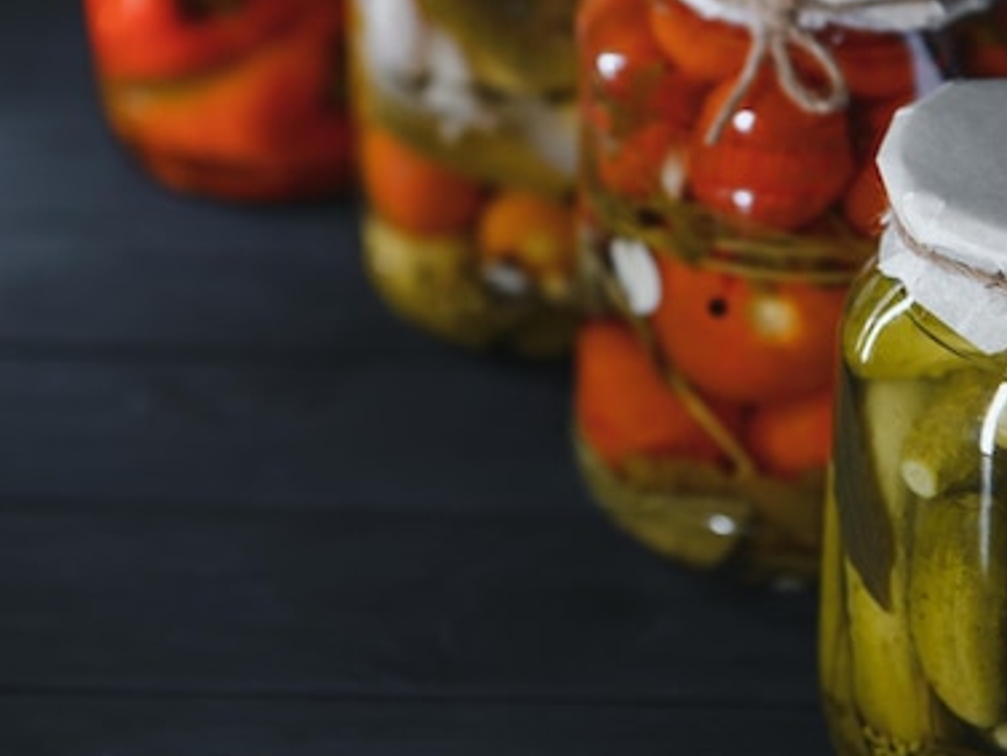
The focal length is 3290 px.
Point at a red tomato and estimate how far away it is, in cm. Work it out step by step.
Location: (749, 332)
Endpoints: (653, 313), (834, 356)
Span in the image = sqrt((834 - 653)^2 + (356 - 313)^2) = 186 px
Physical span: about 4.4 cm
Depth = focal length * physical span / span in the image = 3290 * 4.4 / 186 = 77.8 cm
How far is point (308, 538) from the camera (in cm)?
82.8
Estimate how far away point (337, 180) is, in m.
0.98
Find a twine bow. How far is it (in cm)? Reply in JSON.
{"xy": [762, 22], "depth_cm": 74.7}
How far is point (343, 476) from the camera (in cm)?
85.2
